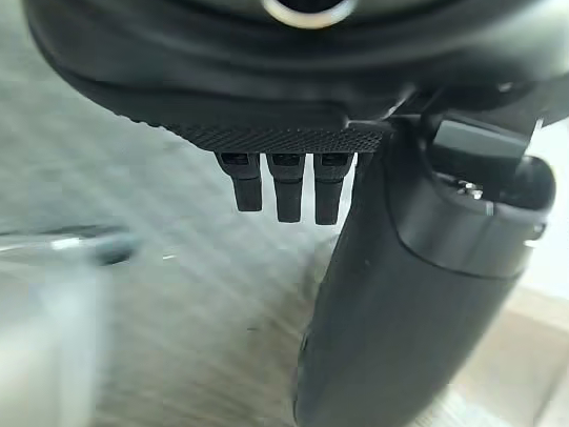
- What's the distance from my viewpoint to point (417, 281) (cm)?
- 6.2 centimetres.
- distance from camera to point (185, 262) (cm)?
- 63.6 centimetres.
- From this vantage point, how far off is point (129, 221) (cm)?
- 57.2 centimetres.
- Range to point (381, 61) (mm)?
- 50 millimetres.
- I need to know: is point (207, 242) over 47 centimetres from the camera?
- Yes.
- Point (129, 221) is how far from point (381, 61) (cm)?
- 59.2 centimetres.
